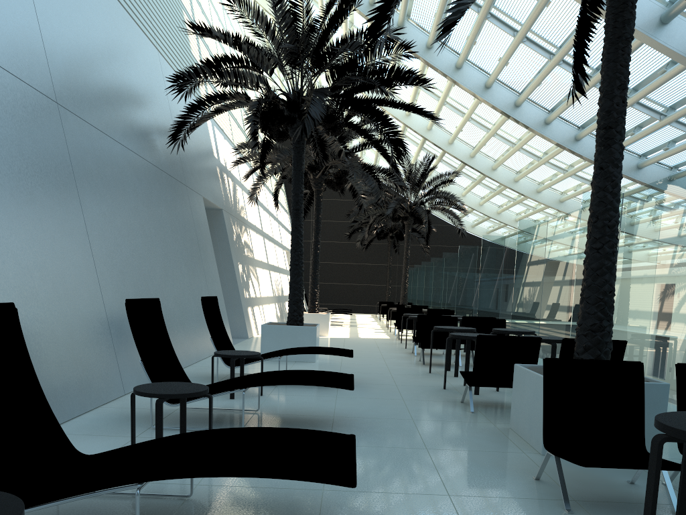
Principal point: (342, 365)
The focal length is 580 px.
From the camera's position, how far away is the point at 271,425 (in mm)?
5559

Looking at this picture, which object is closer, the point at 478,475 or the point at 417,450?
the point at 478,475

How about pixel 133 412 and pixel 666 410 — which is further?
pixel 666 410

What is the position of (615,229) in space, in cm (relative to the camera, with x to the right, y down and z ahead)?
(238, -119, 509)

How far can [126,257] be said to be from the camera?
7.60 meters

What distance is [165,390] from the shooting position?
432 centimetres

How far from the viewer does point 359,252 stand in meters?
35.1

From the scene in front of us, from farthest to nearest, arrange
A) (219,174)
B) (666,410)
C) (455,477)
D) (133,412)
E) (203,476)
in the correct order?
(219,174)
(666,410)
(133,412)
(455,477)
(203,476)

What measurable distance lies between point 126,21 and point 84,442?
7.90m

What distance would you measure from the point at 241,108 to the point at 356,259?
1465 centimetres

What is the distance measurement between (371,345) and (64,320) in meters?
9.48

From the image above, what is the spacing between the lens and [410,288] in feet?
98.4

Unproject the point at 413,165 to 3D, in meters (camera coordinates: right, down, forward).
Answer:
(2.62, -7.53, 21.89)

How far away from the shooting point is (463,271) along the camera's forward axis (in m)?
15.9

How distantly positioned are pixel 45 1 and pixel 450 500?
22.9 feet

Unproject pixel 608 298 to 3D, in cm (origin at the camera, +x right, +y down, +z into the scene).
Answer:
(234, -60, 515)

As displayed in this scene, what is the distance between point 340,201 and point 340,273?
4.25 meters

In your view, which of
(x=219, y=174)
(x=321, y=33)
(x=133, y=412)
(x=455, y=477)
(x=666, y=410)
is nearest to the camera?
(x=455, y=477)

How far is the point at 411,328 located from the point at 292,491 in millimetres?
12852

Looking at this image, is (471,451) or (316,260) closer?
(471,451)

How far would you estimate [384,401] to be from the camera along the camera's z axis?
702 centimetres

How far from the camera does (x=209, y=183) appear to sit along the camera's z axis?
13.5 meters

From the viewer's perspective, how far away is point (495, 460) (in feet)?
15.3
